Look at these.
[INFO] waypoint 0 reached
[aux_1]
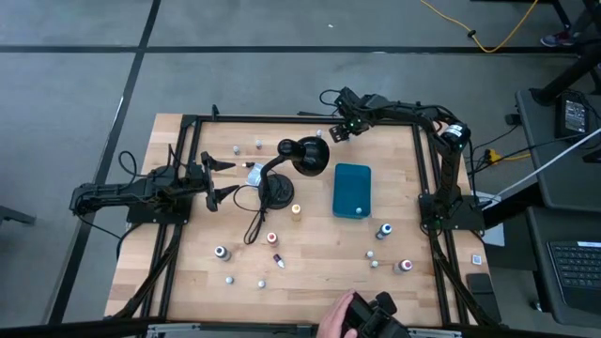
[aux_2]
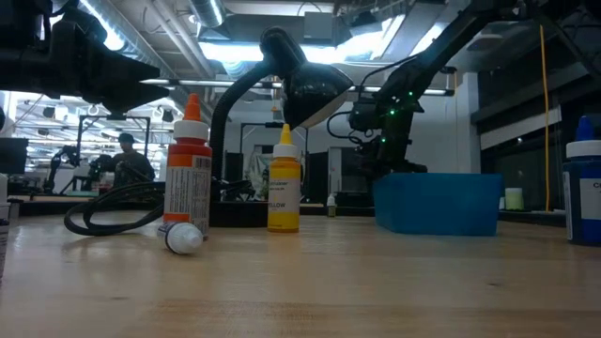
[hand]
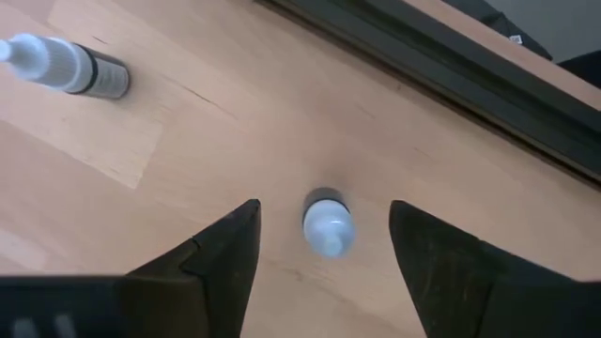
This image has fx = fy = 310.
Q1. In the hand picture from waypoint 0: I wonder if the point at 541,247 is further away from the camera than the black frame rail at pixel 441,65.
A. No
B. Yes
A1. B. Yes

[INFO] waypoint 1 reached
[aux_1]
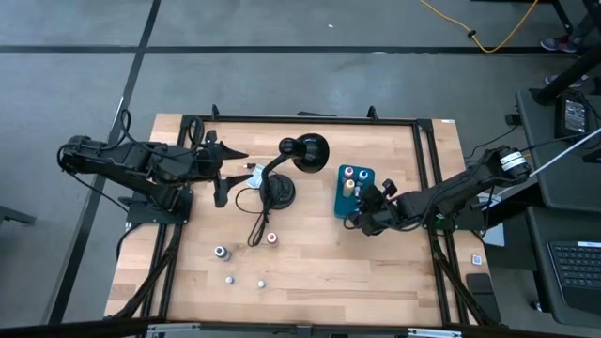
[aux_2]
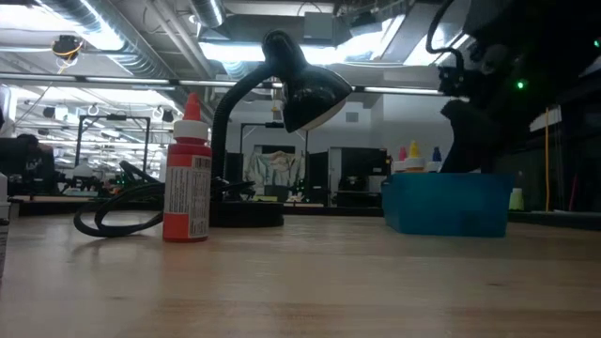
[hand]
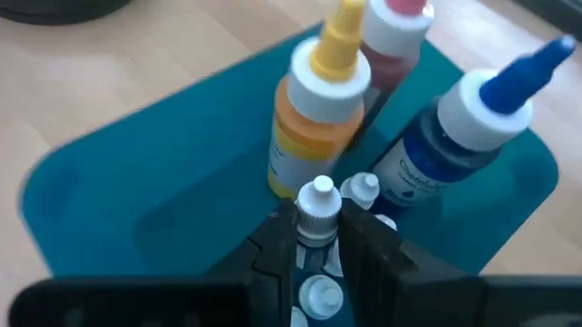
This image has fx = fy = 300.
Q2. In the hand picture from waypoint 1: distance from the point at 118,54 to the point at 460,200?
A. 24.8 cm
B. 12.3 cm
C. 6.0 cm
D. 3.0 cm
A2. A. 24.8 cm

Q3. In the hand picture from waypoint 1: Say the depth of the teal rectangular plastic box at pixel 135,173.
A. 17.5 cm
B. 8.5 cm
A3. A. 17.5 cm

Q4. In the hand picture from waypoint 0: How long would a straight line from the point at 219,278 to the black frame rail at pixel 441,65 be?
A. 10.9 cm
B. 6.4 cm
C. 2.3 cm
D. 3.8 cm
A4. A. 10.9 cm

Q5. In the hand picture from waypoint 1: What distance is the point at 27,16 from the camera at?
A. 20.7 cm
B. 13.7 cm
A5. A. 20.7 cm

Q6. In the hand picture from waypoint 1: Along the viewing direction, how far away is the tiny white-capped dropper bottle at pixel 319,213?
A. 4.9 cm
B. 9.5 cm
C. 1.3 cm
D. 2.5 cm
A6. B. 9.5 cm

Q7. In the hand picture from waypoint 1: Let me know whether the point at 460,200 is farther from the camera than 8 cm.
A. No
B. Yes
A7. B. Yes

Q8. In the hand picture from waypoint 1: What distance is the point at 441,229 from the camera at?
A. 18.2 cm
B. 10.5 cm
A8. A. 18.2 cm

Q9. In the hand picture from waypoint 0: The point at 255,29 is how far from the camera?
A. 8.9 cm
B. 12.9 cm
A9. B. 12.9 cm

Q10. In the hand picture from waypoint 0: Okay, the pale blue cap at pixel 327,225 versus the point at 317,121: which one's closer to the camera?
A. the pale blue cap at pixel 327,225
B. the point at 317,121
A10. A. the pale blue cap at pixel 327,225

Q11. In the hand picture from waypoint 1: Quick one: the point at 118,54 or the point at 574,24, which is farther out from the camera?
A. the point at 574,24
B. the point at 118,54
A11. A. the point at 574,24

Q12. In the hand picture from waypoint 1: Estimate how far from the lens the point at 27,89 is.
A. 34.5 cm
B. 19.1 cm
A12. B. 19.1 cm

